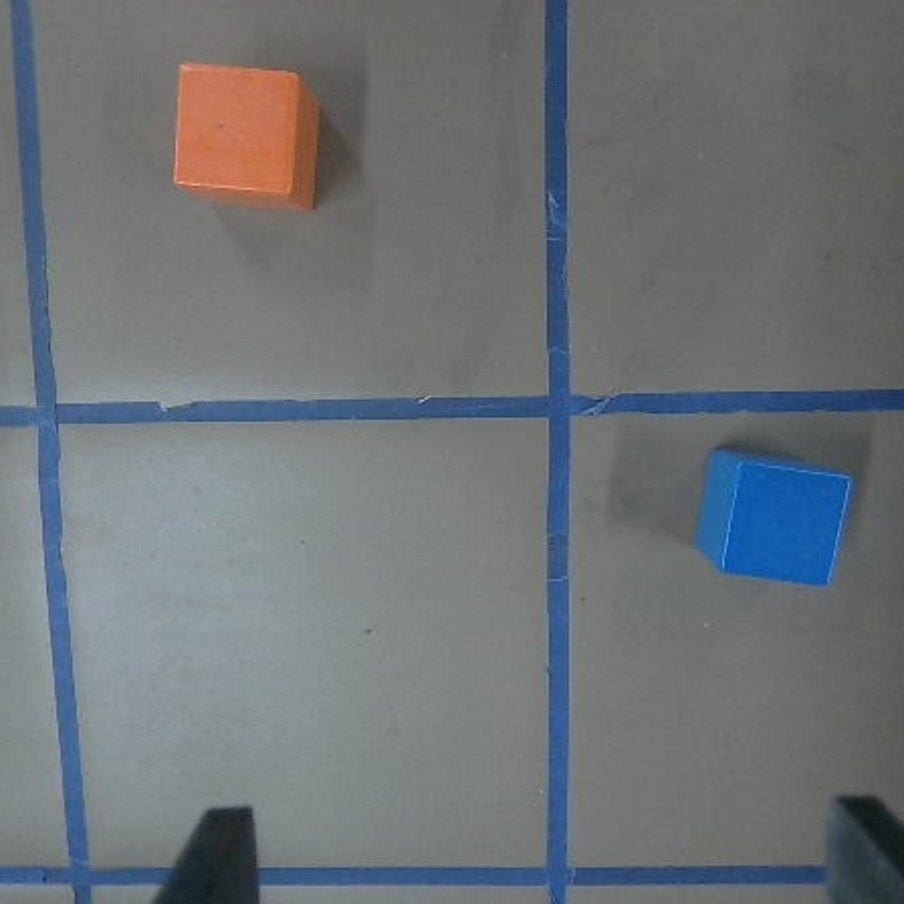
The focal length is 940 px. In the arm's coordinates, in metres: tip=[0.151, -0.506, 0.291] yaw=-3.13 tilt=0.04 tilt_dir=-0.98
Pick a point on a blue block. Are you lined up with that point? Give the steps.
Blue block: at (773, 513)
Going straight down, the gripper lands at: (507, 557)
Offset right in the image ~ 0.111 m
Offset up in the image ~ 0.025 m
Image right, in the arm's axes = (cos(yaw), sin(yaw)) = (cos(-3.13), sin(-3.13)) = (-1.000, -0.012)
Image up, in the arm's axes = (-sin(yaw), cos(yaw)) = (0.012, -1.000)
Move = offset right * image right + offset up * image up = 0.111 * (-1.000, -0.012) + 0.025 * (0.012, -1.000) = (-0.111, -0.026) m
Target = tip + move = (0.151, -0.506) + (-0.111, -0.026) = (0.040, -0.532) m
Distance to move = sqrt((-0.111)**2 + (-0.026)**2) = 0.114 m
Lined up (within 0.02 m)? 0.114 >= 0.02, so no
